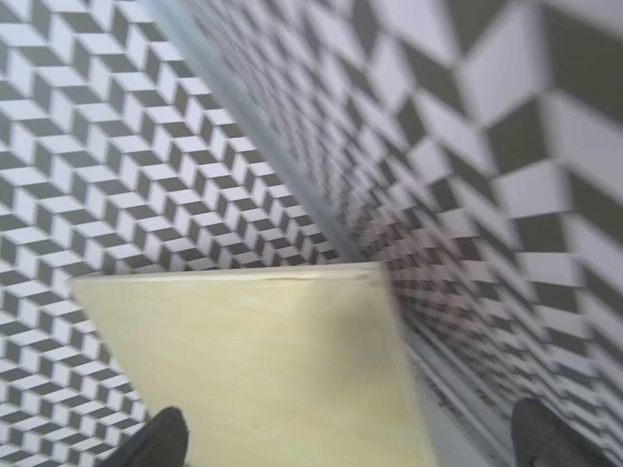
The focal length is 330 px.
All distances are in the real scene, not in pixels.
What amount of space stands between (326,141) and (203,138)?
0.237 meters

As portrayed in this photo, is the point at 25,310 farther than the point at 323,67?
Yes

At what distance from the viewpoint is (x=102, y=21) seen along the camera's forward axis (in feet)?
1.129

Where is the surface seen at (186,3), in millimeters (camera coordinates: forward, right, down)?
(314, -120, -208)

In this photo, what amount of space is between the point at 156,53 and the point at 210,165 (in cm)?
13.3

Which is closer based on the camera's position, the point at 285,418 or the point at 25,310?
the point at 285,418

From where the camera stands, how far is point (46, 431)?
478 millimetres

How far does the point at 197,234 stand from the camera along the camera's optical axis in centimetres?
46.5

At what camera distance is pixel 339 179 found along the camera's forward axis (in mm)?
291

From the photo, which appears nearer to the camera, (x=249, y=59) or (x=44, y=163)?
(x=249, y=59)

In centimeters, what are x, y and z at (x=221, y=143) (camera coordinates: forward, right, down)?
(43.5, -11.9, -11.2)

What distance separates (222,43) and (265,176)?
191 millimetres

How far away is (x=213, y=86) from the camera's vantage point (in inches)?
15.83

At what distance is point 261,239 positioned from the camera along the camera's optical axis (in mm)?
508

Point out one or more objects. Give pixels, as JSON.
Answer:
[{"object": "board", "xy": [281, 361]}]

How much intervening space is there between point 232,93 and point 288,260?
0.254 m

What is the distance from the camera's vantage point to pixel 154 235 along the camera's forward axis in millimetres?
442

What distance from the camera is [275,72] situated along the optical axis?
9.32 inches
